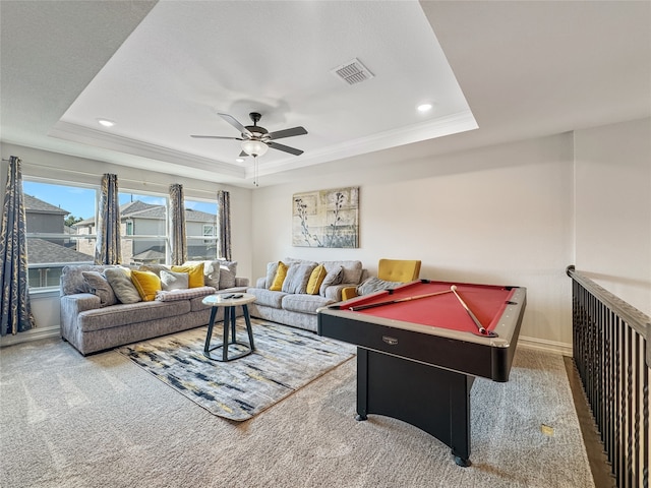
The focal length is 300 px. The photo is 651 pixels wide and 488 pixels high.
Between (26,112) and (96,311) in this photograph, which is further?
(96,311)

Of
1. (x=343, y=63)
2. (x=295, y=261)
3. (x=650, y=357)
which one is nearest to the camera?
(x=650, y=357)

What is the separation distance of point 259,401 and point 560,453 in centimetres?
201

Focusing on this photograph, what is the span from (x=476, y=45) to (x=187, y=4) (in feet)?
5.64

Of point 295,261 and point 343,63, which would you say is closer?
point 343,63

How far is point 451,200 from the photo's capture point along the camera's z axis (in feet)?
13.4

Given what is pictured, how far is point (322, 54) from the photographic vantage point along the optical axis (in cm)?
220

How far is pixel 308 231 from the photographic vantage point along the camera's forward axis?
221 inches

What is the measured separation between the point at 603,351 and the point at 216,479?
2.46 metres

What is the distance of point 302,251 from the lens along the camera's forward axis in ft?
18.9

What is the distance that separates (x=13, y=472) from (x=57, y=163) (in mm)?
3910

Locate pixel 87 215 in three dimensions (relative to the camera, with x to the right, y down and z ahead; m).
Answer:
(-3.57, -0.44, 4.47)

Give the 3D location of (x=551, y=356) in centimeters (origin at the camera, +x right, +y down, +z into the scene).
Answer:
(250, 124, 329)

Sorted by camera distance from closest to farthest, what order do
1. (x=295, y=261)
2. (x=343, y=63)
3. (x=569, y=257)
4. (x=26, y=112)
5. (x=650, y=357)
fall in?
(x=650, y=357) < (x=343, y=63) < (x=26, y=112) < (x=569, y=257) < (x=295, y=261)

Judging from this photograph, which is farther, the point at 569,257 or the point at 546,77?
the point at 569,257

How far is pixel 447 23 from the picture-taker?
5.25 feet

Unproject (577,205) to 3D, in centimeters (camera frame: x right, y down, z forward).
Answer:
(268, -41, 317)

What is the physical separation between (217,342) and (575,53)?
4229 mm

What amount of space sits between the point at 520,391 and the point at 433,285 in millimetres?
1233

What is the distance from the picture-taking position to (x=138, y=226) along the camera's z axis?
510cm

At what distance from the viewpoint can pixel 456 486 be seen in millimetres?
1550

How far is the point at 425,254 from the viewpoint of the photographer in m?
4.31

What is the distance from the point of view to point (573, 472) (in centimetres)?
163
